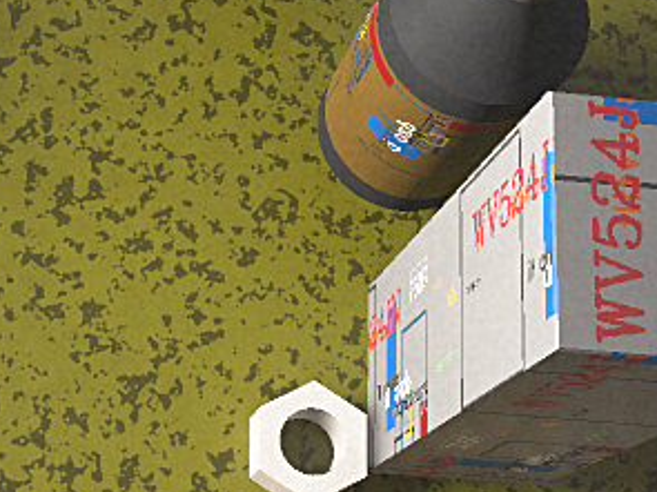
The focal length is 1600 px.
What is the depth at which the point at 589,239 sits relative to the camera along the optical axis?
0.425 meters

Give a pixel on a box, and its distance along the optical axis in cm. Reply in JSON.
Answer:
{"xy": [589, 292], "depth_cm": 42.0}

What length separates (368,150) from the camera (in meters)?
0.592

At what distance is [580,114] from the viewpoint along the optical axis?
0.435m

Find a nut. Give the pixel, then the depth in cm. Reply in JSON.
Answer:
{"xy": [332, 421], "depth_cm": 58.5}

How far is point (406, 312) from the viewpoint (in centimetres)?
56.0

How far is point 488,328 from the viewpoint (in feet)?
1.538

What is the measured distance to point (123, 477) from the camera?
1.892 ft
